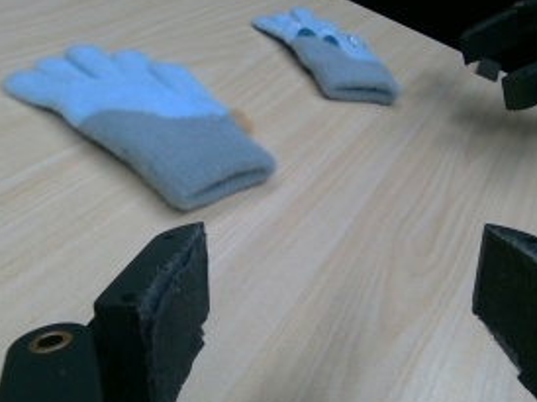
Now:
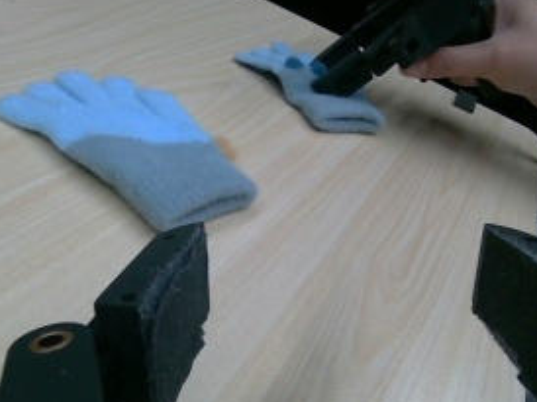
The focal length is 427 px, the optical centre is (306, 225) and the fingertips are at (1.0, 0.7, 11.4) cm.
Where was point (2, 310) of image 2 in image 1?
[22, 290]
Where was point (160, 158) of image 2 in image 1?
[175, 132]
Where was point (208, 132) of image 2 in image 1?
[224, 105]
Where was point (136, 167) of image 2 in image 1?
[150, 142]
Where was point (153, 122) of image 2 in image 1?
[167, 96]
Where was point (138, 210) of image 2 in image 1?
[154, 187]
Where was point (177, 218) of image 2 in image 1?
[194, 194]
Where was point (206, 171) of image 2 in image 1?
[223, 145]
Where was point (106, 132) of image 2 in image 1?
[119, 107]
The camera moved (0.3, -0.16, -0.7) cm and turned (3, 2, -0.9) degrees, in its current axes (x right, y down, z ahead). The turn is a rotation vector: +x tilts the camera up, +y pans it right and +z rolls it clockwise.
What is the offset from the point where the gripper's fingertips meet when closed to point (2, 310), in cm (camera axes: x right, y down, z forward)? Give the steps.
In image 1: (22, 290)
Lens distortion: small
Corrected for the turn = (22, 290) rotated by (-3, -2, 0.9) degrees = (-4, 310)
Shift in x = -4 − 2 = -6 px, too small to triangulate
Depth by eye ≈ 14.3 cm
Right of the camera = (x − centre x) × depth / focal length = (2 − 306) × 14.3 / 427 = -10.2 cm
Down from the camera = (y − centre y) × depth / focal length = (310 − 225) × 14.3 / 427 = 2.8 cm
From the fingertips = (right, down, depth) − fingertips = (-10.2, 2.8, 14.3) − (1.0, 0.7, 11.4) = (-11.2, 2.1, 2.9) cm
Between the fingers? no
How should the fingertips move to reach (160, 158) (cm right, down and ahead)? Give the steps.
In image 1: (175, 132)
Lens distortion: small
Corrected for the turn = (175, 132) rotated by (-3, -2, 0.9) degrees = (161, 152)
Shift in y = 152 − 158 = -6 px, too small to triangulate
Depth by eye ≈ 20.0 cm
Right of the camera = (x − centre x) × depth / focal length = (160 − 306) × 20.0 / 427 = -6.8 cm
Down from the camera = (y − centre y) × depth / focal length = (158 − 225) × 20.0 / 427 = -3.1 cm
From the fingertips = (right, down, depth) − fingertips = (-6.8, -3.1, 20.0) − (1.0, 0.7, 11.4) = (-7.8, -3.8, 8.6) cm
Between the fingers? no
